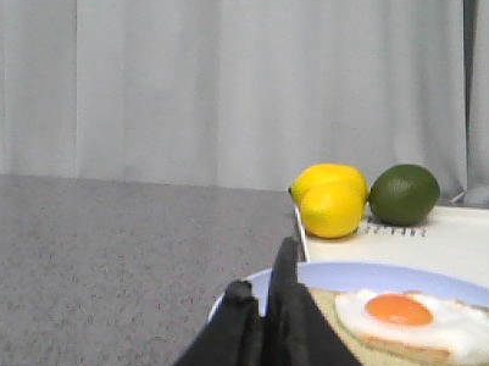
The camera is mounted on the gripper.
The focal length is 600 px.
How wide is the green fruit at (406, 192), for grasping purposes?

6.6 centimetres

